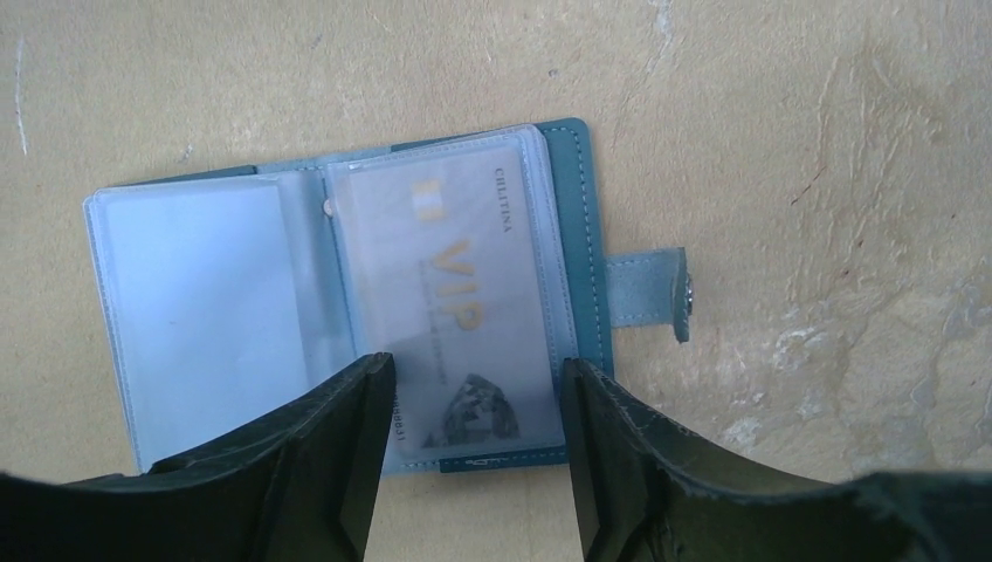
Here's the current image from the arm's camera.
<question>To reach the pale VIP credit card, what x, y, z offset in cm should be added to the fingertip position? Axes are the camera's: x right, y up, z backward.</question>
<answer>-1.4, 4.7, -0.4</answer>
